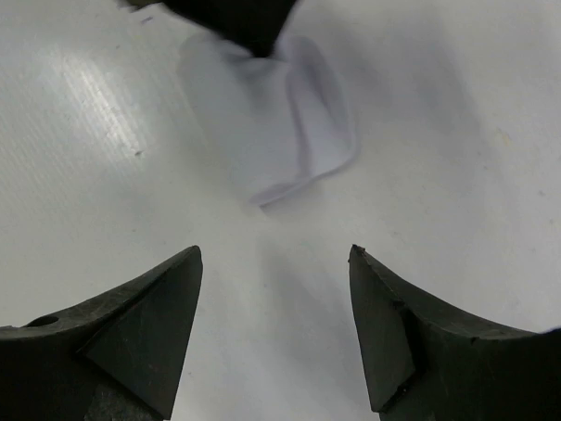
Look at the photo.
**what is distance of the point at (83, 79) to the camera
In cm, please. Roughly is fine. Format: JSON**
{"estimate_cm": 21}

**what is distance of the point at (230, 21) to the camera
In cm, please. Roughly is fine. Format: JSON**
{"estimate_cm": 16}

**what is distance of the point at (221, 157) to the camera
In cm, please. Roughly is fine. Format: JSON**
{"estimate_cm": 22}

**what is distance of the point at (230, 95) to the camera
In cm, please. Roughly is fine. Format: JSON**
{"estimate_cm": 19}

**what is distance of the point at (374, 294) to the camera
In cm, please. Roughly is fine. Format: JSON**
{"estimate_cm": 11}

